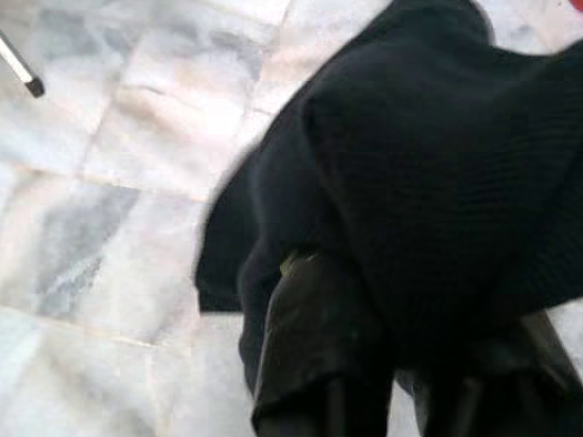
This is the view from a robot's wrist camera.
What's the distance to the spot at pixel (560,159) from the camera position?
5.2 cm.
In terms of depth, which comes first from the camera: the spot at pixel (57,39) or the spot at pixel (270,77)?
The spot at pixel (270,77).
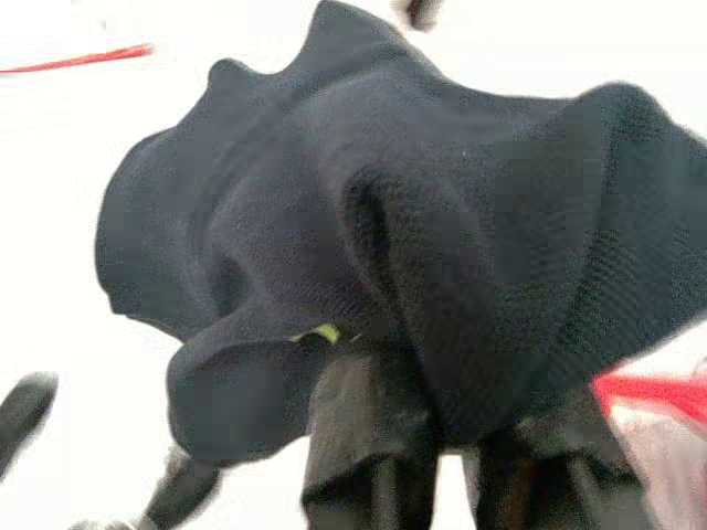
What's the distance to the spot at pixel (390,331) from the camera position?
6.4 cm.
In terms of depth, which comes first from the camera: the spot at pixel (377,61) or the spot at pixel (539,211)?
The spot at pixel (539,211).
